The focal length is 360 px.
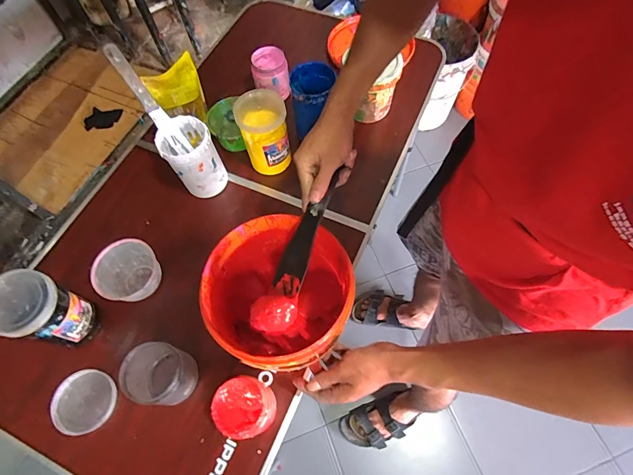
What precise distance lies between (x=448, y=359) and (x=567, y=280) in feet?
0.522

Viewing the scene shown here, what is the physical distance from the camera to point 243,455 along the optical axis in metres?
0.578

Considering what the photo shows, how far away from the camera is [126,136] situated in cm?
163.2

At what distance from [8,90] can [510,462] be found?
2595 millimetres

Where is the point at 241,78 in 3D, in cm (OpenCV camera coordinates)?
(-21.0, -44.4, 101.8)

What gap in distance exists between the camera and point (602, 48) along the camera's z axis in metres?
0.236

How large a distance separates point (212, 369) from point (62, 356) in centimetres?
26.7

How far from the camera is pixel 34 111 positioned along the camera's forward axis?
176.4 cm

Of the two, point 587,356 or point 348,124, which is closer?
point 587,356

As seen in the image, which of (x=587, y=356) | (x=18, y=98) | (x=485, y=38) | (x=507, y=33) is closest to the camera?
(x=507, y=33)

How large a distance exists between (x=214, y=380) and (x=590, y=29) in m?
0.664

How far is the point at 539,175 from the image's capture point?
1.000 ft

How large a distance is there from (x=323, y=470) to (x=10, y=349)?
96.0 centimetres

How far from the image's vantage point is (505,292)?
49.3cm

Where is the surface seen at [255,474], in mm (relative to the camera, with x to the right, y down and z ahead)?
(-94, 369, 566)

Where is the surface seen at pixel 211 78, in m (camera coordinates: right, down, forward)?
(-0.289, -0.436, 1.001)

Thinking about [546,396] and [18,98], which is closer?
[546,396]

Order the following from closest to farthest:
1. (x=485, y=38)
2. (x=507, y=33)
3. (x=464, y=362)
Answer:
(x=507, y=33) < (x=464, y=362) < (x=485, y=38)

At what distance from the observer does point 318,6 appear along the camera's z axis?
4.986 ft

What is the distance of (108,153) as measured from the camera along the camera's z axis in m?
1.612

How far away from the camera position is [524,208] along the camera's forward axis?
341 mm

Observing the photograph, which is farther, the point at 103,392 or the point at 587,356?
the point at 103,392

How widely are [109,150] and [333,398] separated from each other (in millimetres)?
1599
